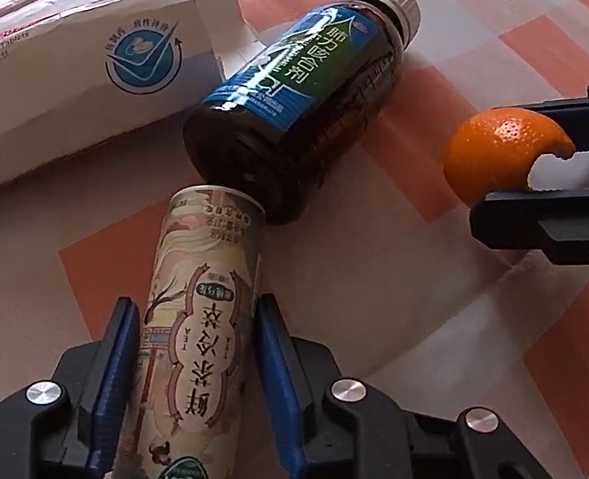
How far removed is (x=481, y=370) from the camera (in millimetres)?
130

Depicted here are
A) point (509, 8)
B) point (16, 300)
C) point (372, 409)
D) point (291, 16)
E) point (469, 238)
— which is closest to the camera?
point (372, 409)

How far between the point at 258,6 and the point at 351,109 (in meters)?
0.103

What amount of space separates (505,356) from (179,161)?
0.131 meters

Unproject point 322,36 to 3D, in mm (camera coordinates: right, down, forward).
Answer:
(11, -61, 126)

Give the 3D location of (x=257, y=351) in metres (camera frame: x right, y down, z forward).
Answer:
(-0.009, 0.028, 0.111)

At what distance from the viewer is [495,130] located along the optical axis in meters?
0.118

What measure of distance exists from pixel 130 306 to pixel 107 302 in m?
0.027

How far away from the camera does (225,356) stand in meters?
0.102

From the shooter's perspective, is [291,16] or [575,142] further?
[291,16]

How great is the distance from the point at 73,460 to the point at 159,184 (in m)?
0.103

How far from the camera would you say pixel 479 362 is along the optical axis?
5.16 inches

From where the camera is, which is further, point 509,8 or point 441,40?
point 509,8

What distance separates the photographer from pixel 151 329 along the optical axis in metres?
0.102

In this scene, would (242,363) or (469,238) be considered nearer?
(242,363)

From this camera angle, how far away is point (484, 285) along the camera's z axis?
0.142m

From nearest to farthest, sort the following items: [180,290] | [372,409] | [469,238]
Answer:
[372,409] → [180,290] → [469,238]

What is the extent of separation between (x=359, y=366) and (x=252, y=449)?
3.9cm

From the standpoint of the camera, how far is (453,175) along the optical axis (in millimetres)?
129

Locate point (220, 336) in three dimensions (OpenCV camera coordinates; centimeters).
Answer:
(-1.7, 2.3, 10.2)

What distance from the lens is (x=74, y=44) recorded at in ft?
0.387

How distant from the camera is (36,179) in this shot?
0.145 meters

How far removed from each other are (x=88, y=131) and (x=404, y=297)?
0.112 meters
